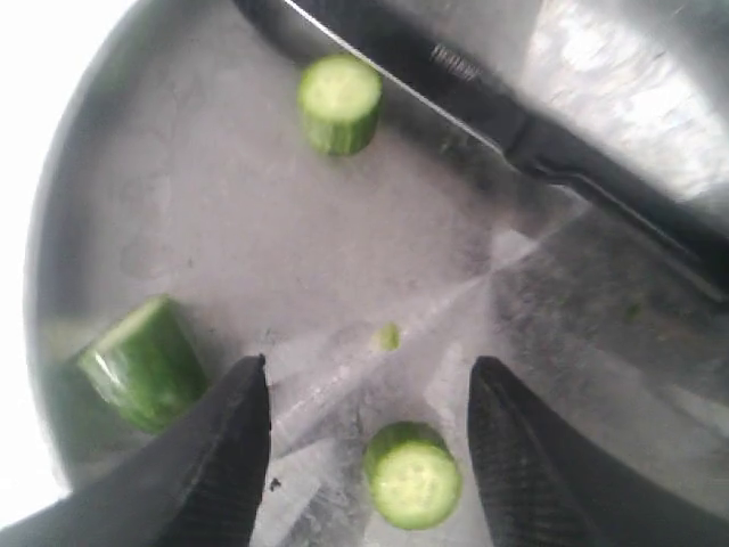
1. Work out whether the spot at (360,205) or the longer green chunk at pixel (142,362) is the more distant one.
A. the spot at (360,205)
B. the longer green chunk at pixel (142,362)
A
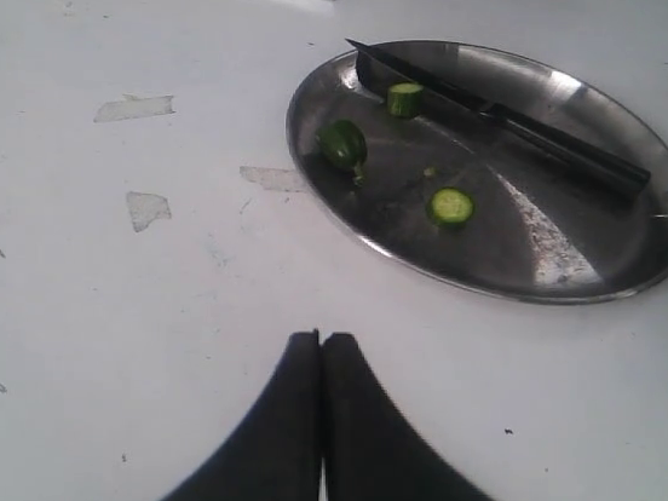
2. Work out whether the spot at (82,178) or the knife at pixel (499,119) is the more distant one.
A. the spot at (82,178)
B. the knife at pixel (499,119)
B
